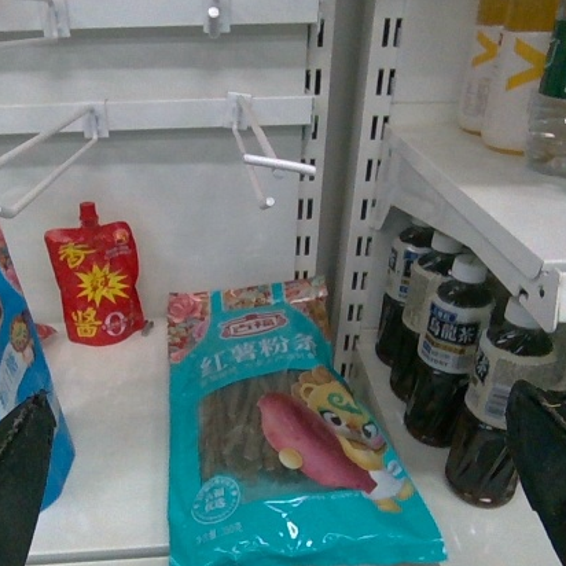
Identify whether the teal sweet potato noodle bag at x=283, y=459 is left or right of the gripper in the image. The answer is right.
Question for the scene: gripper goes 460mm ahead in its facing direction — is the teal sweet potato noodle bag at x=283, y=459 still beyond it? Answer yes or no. no
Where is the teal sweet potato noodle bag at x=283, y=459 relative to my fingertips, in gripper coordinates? Move 40mm to the right, 274mm down and 241mm forward.
